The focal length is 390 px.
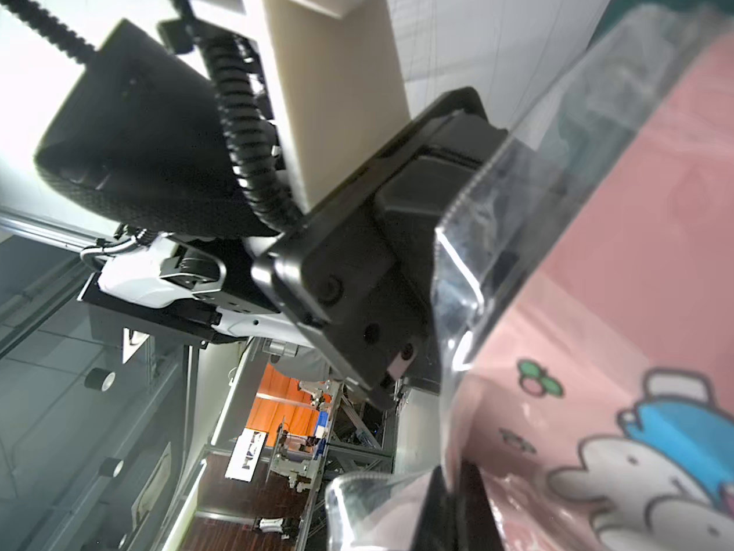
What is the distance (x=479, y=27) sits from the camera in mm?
522

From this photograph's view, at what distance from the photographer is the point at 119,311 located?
1.464 ft

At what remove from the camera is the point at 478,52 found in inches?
21.32

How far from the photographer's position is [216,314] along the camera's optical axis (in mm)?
442

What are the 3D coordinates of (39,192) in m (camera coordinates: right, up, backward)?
(-0.574, 0.142, -0.833)

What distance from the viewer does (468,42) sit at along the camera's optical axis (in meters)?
0.536

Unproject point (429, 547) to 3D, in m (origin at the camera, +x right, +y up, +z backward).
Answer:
(0.011, -0.044, -0.068)

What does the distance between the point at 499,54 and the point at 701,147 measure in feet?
1.937

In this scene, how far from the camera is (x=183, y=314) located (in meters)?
0.443

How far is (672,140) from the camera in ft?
0.144

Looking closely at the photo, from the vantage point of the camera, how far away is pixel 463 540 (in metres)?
0.070

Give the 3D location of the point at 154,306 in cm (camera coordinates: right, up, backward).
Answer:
(-20.2, -2.8, -43.4)

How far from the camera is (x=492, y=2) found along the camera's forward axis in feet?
1.642

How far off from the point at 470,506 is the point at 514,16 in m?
0.599

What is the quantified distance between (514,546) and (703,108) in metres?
0.112
